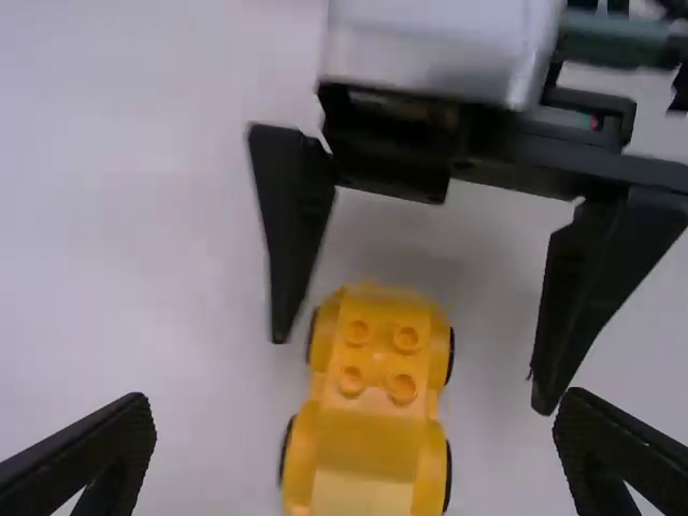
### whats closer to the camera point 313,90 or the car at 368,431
the car at 368,431

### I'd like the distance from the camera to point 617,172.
12.1cm

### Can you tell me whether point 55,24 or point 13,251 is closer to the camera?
point 13,251

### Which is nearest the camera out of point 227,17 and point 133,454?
point 133,454

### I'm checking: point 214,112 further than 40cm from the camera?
no

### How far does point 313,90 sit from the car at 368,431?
25.2cm

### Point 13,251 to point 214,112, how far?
14.7cm

